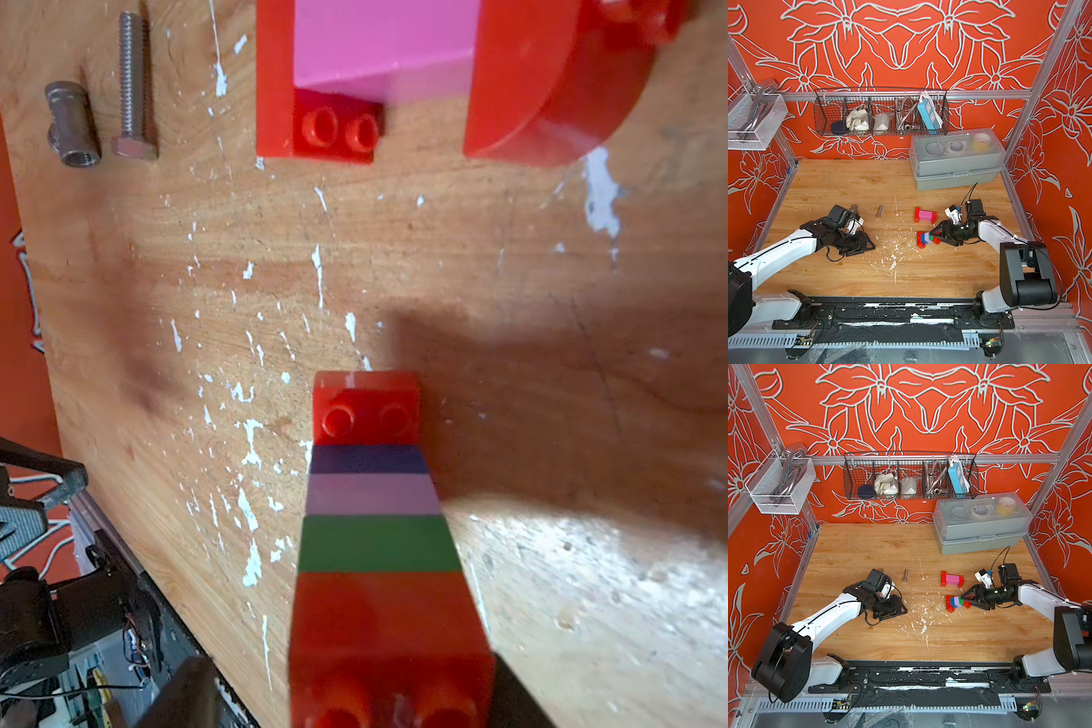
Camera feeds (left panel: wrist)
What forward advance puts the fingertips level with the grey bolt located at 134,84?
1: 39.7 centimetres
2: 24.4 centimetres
2: 24.4 centimetres

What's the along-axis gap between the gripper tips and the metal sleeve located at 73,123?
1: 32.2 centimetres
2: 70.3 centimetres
1: 32.2 centimetres

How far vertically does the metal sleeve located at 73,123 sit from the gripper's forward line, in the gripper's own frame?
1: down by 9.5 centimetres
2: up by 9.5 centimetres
2: up by 9.5 centimetres

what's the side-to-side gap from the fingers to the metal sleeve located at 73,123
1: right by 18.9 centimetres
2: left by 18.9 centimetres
2: left by 18.9 centimetres

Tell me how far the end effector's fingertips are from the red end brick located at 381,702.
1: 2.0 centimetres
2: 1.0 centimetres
1: 2.0 centimetres

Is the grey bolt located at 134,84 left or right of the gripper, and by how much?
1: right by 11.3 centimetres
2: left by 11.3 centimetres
2: left by 11.3 centimetres

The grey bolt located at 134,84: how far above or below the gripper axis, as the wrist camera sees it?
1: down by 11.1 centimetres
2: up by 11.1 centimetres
2: up by 11.1 centimetres

